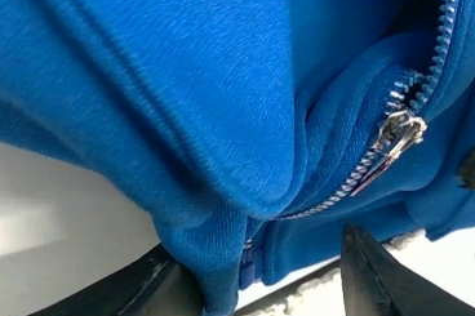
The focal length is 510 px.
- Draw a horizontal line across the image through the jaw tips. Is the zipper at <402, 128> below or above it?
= above
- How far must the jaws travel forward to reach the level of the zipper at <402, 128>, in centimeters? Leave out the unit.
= 1.2
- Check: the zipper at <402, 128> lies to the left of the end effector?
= no
